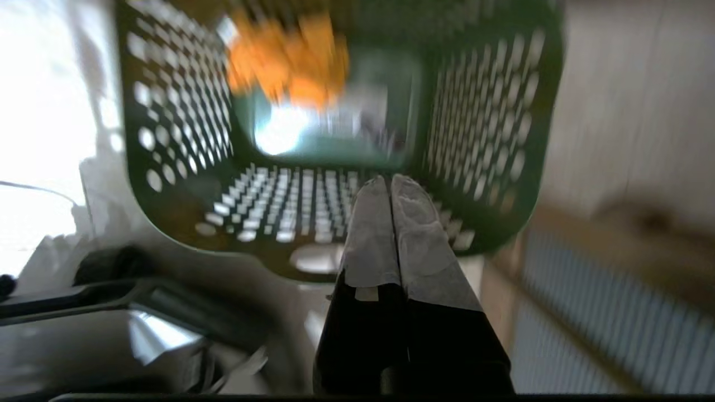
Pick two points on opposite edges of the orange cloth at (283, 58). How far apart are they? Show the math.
Physical size ~ 17.4 cm
Endpoints: (230, 54), (348, 63)
Size in pixels = sqrt((348 - 230)**2 + (63 - 54)**2) = 118 px
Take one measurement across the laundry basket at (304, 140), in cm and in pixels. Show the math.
Physical size ~ 40.2 cm
Endpoints: (126, 140), (547, 140)
Size in pixels = 547 - 126 = 421 px
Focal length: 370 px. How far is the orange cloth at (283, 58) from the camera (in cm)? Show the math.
Distance = focal length * physical size / size in pixels = 370 * 17.4 / 118 = 54.6 cm
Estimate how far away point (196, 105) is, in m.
0.432
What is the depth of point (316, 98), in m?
0.576
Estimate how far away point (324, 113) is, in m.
0.609
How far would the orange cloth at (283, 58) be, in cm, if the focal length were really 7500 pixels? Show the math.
Distance = focal length * physical size / size in pixels = 7500 * 17.4 / 118 = 1105.9 cm
